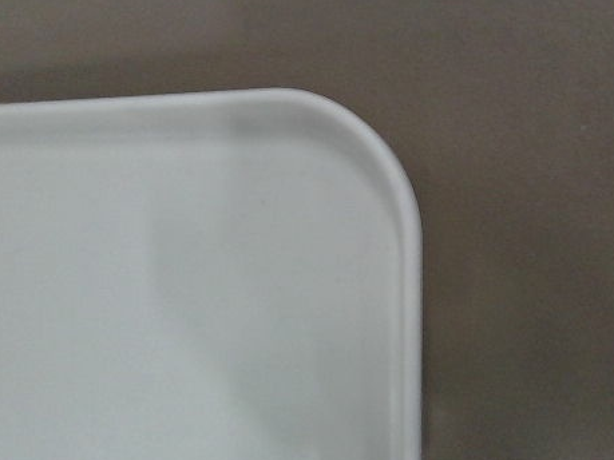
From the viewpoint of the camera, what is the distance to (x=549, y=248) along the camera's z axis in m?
0.158

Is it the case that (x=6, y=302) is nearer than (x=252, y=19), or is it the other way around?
(x=252, y=19)

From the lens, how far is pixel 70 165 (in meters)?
0.189

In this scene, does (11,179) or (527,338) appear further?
(11,179)

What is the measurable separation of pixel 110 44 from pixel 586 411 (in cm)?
17.6

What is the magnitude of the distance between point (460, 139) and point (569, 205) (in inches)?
1.28

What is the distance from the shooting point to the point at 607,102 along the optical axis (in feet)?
0.476

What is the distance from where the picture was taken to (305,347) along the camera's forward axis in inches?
6.75

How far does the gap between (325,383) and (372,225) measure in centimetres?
4.5

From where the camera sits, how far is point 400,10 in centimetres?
15.9

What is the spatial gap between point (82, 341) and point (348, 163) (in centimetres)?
9.6

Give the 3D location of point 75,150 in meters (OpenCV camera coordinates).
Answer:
(-0.068, -0.024, 0.188)

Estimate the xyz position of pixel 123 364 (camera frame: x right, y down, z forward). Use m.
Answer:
(-0.053, 0.039, 0.187)

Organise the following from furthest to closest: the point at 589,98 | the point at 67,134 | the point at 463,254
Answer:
the point at 67,134, the point at 463,254, the point at 589,98

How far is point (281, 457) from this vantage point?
17.6 cm

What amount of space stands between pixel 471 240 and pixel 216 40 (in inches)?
3.65

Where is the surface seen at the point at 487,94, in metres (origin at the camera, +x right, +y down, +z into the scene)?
(0.046, -0.035, 0.155)

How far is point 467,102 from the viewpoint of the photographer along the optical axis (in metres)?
0.158

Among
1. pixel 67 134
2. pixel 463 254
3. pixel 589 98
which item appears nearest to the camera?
pixel 589 98

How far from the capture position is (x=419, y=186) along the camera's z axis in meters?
0.167

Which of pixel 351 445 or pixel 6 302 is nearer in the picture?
pixel 351 445

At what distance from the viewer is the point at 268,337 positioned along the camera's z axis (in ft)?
0.572
